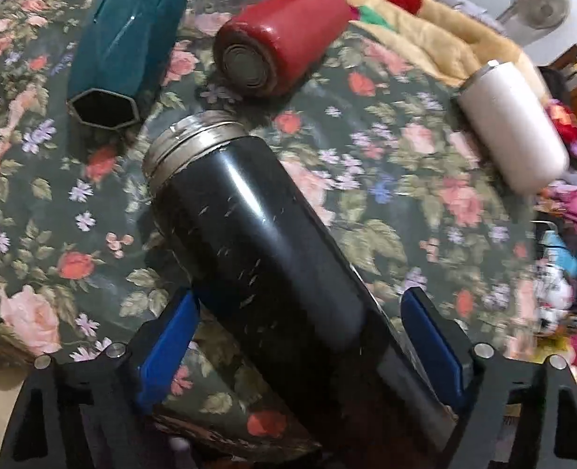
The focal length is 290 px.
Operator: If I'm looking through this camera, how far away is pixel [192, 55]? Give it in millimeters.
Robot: 180 mm
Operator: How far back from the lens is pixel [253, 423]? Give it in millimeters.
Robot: 135 mm
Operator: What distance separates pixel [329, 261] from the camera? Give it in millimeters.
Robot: 107 mm
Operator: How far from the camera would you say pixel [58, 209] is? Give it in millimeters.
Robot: 127 mm
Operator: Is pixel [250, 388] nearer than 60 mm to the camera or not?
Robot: no
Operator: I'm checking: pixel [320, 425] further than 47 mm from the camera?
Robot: yes
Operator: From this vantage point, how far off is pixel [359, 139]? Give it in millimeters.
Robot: 199 mm
